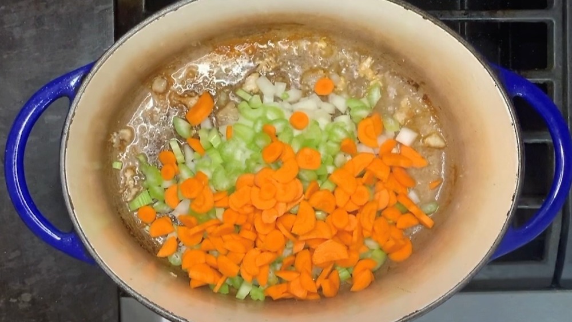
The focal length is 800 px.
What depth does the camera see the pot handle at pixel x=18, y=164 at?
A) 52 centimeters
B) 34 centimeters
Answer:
A
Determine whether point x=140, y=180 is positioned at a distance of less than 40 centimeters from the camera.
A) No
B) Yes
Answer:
A
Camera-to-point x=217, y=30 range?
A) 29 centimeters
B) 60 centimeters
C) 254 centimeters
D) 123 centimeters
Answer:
B
